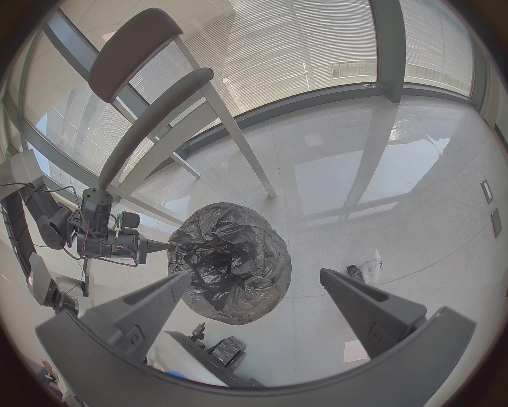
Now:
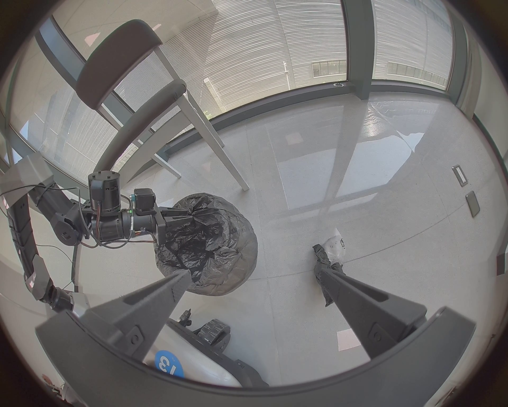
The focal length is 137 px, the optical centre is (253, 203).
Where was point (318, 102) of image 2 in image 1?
[348, 102]
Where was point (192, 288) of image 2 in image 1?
[213, 316]
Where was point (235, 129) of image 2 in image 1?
[259, 128]
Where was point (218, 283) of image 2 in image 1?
[245, 315]
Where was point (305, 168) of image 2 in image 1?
[339, 175]
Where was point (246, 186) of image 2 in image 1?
[273, 192]
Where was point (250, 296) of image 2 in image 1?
[272, 315]
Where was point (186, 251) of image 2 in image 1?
[205, 264]
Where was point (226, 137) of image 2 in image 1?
[251, 137]
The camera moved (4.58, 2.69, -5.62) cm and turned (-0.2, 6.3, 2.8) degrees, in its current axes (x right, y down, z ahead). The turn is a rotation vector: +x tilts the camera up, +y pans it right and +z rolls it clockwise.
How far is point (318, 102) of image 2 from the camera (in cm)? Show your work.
Match in image 1: (348, 102)
Lens distortion: too large to triangulate
Estimated depth ≈ 67.5 cm
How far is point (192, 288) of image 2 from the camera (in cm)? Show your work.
Match in image 1: (213, 316)
Lens distortion: too large to triangulate
Estimated depth ≈ 24.8 cm
